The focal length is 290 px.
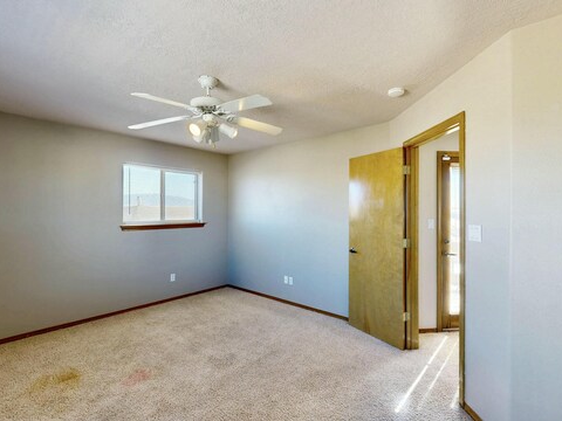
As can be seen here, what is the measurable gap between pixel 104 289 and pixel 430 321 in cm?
408

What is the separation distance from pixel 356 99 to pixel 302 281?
103 inches

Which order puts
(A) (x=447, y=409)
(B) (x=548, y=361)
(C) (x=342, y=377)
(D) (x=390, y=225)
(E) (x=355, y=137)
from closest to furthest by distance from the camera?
(B) (x=548, y=361) < (A) (x=447, y=409) < (C) (x=342, y=377) < (D) (x=390, y=225) < (E) (x=355, y=137)

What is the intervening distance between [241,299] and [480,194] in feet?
12.0

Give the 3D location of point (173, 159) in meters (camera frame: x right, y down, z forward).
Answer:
(-1.65, -0.79, 4.56)

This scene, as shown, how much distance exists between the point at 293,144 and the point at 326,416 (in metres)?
3.39

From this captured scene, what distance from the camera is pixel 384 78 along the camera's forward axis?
220 centimetres

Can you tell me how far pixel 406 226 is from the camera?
115 inches

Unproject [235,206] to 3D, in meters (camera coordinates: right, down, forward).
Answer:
(-0.80, -0.08, 5.24)

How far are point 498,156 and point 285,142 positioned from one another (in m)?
3.05

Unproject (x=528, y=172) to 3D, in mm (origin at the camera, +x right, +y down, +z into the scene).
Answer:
(1382, -213, 1537)

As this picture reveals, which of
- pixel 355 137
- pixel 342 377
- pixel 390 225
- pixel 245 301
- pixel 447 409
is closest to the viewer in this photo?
pixel 447 409

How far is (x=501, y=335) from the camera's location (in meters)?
1.67

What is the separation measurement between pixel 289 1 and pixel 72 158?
341 centimetres

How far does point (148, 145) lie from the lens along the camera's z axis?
4.27 metres

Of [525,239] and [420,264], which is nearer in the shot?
[525,239]

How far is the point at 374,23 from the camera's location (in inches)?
61.4

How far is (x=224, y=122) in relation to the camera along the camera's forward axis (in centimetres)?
231

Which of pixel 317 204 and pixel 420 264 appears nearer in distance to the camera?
pixel 420 264

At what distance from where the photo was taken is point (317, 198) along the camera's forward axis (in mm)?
4040

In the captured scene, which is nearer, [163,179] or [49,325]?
[49,325]

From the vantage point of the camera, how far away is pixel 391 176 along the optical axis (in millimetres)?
3023

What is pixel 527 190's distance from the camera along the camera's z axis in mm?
1540
